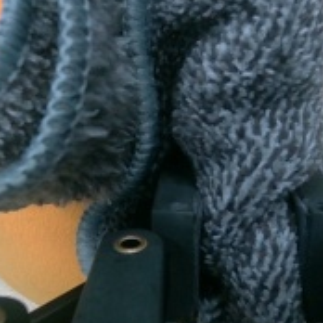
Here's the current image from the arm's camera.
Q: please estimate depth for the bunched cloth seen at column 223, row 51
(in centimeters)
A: Close to 7.2 centimeters.
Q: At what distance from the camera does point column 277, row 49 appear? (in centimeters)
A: That's 7.0 centimeters.
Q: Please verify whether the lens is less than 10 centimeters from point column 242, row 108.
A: yes
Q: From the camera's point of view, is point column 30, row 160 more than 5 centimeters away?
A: yes
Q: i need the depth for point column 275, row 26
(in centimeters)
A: 7.0 centimeters from the camera.
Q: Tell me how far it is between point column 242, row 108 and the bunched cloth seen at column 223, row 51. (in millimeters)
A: They're about 11 millimeters apart.
